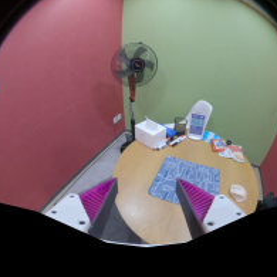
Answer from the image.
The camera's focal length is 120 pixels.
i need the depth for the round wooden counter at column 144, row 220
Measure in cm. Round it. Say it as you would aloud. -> Thirty-seven centimetres.
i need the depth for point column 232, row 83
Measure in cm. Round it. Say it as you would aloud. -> Ninety-eight centimetres.
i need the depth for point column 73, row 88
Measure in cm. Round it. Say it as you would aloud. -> One hundred three centimetres.
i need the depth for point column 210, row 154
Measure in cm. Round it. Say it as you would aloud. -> Sixty-three centimetres.
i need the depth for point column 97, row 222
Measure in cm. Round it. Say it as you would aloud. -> Eight centimetres.
